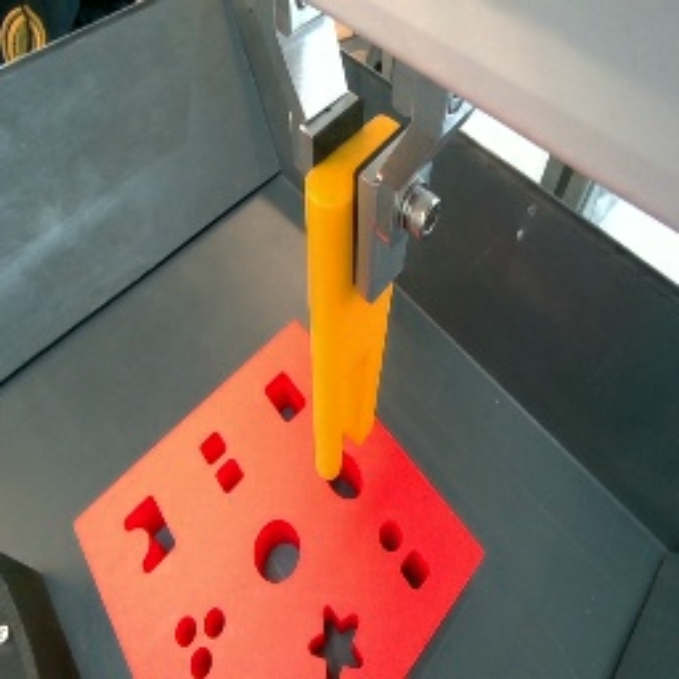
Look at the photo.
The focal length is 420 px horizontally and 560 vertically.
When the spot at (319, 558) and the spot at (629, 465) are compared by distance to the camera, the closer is the spot at (319, 558).
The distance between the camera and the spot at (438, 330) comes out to four hundred sixty-eight millimetres.
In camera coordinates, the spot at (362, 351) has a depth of one hundred ninety millimetres.
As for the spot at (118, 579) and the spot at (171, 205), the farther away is the spot at (171, 205).
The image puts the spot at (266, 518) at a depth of three hundred twenty-seven millimetres.
